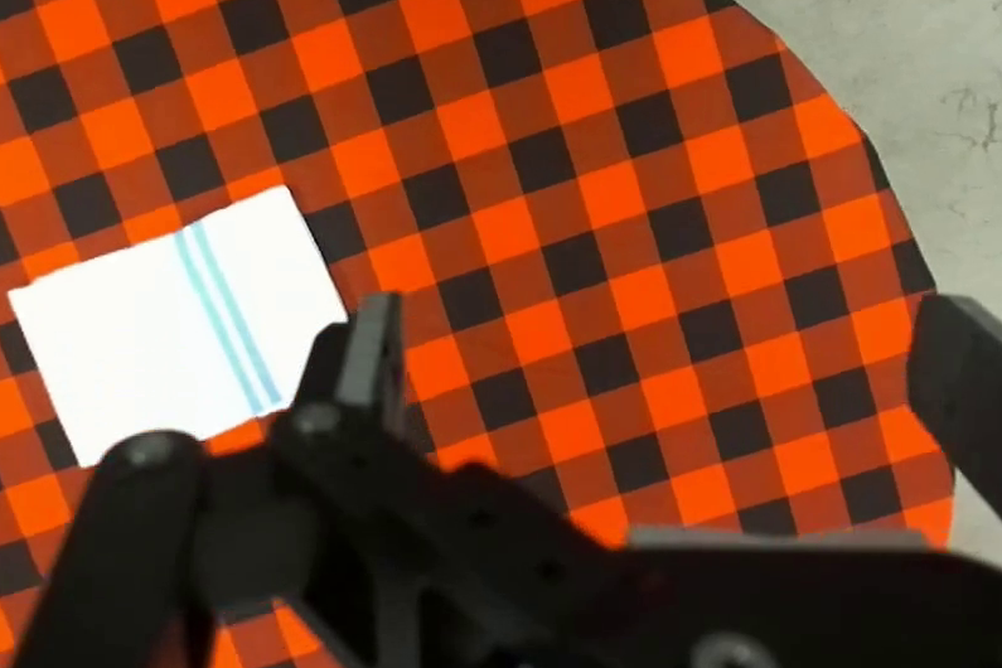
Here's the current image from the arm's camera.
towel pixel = (x=139, y=345)
